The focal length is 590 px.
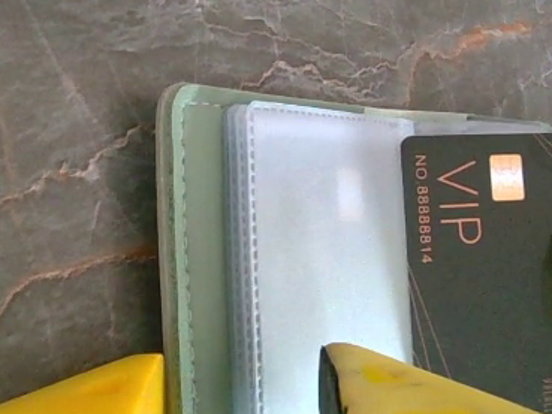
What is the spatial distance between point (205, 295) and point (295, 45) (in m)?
0.059

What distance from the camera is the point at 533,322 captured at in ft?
0.466

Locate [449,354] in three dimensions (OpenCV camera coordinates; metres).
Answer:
(0.039, 0.033, 0.137)

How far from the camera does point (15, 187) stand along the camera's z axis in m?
0.084

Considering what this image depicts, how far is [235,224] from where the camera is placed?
0.100m

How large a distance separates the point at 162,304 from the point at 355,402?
37 mm

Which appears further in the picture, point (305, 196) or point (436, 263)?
point (436, 263)

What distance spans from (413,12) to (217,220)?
9.4 cm

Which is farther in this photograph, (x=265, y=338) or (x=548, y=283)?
(x=548, y=283)

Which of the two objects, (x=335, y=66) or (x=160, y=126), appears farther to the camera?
(x=335, y=66)

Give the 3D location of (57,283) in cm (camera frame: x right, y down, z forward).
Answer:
(-3.3, 1.2, 8.9)

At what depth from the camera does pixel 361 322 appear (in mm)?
122

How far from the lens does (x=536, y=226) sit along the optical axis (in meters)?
0.143

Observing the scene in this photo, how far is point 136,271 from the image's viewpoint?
3.87 inches

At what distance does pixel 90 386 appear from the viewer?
0.259 ft

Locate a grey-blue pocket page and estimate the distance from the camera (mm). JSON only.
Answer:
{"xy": [326, 248], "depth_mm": 115}

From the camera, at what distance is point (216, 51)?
0.364ft

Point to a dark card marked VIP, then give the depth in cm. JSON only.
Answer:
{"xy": [491, 248], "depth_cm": 14.0}

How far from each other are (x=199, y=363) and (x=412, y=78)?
0.097 metres
